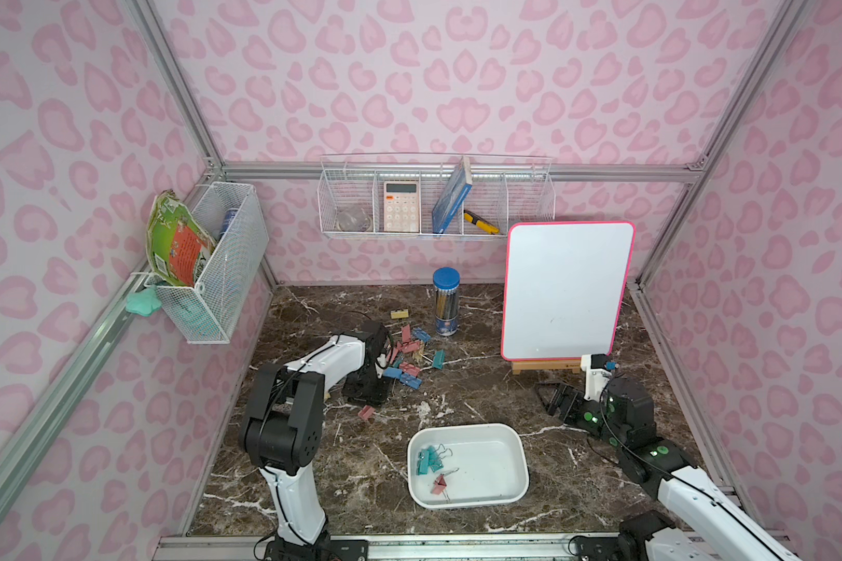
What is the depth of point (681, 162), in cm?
97.6
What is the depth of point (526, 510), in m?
0.81
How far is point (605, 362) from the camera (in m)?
0.73
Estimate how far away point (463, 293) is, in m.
1.21
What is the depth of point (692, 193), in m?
1.00
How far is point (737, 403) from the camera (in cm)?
90.0
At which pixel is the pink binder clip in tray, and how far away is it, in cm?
(440, 483), 80.4 cm
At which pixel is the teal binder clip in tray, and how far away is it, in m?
(427, 458), 0.863 m
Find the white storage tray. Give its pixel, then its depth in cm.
(450, 466), 86.5 cm
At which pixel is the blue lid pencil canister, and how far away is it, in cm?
(446, 280), 97.1 cm
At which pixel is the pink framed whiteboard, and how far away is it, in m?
(565, 284), 0.902 m
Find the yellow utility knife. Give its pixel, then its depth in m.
(487, 226), 0.982 m
